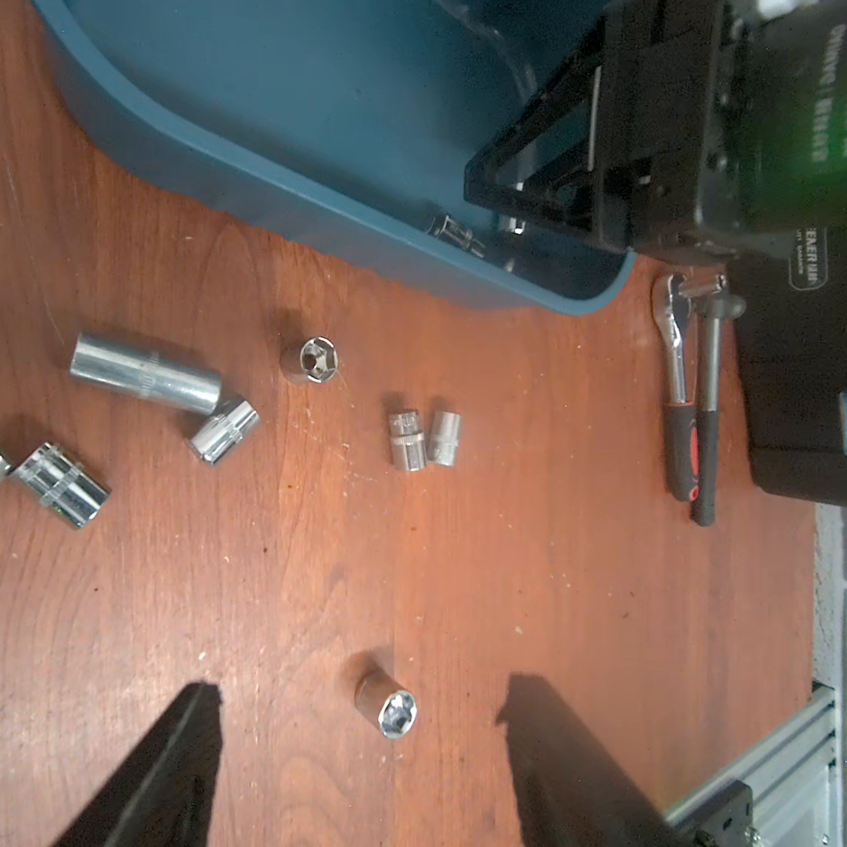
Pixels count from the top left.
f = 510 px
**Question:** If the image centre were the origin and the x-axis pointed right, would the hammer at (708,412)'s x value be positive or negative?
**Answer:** positive

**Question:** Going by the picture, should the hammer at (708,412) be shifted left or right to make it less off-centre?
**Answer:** left

